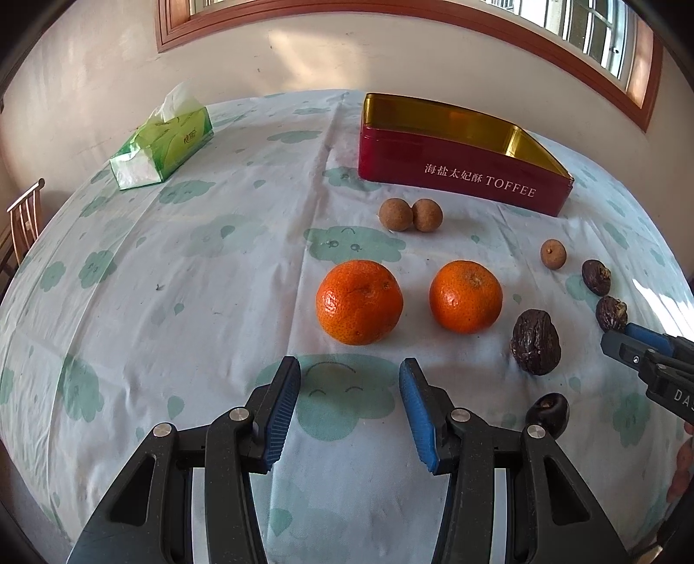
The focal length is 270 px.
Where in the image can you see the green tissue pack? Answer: (x=163, y=141)
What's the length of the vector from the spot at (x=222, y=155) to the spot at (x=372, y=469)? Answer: approximately 34.1 cm
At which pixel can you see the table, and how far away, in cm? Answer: (x=174, y=282), 15.5 cm
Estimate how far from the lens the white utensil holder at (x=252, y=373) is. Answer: I can't see the white utensil holder here.
